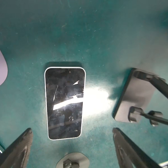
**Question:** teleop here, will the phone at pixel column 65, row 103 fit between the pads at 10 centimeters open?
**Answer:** Yes

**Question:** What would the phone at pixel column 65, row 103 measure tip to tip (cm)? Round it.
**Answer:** 15 centimeters

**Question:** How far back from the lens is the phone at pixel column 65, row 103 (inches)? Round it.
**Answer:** 7 inches

